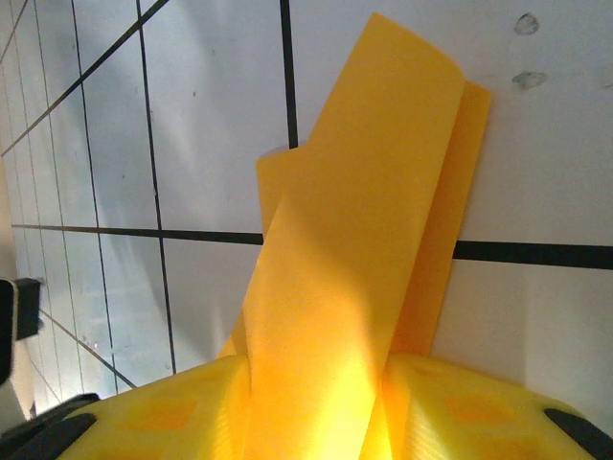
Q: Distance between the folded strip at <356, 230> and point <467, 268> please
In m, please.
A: Around 0.025 m.
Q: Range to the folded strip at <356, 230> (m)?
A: Its depth is about 0.085 m.
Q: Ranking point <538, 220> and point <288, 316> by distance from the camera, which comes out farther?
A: I'd go with point <288, 316>.
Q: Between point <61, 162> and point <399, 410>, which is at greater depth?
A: That would be point <61, 162>.
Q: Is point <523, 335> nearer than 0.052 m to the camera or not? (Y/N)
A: N
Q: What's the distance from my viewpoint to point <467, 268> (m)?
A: Approximately 0.080 m.
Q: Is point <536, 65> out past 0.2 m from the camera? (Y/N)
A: N
